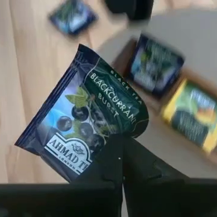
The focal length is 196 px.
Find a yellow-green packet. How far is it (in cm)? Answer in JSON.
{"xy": [194, 114], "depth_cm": 22.8}
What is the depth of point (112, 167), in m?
0.068
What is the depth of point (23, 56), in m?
0.350
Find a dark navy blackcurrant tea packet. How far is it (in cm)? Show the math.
Location: (82, 114)
Edges: (56, 170), (120, 76)
Span in the image = √((120 - 56)² + (170 - 76)²) = 114 px
Physical span ≈ 6.8 cm
Distance = focal length · physical span / span in the image = 196 · 6.8 / 114 = 11.7 cm
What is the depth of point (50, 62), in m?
0.338
